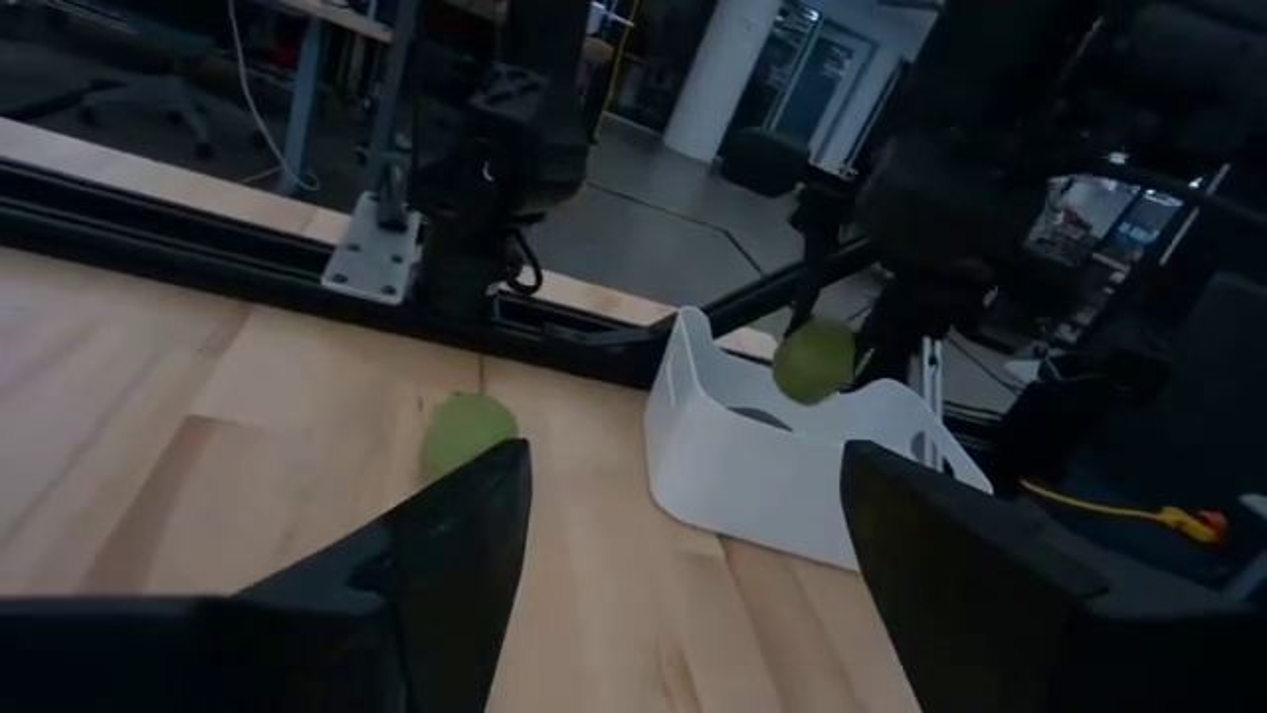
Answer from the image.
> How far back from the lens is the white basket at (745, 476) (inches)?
13.8
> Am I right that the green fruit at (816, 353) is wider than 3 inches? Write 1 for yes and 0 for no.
0
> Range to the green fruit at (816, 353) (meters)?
0.364
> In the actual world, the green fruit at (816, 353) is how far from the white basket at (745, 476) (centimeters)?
8.1
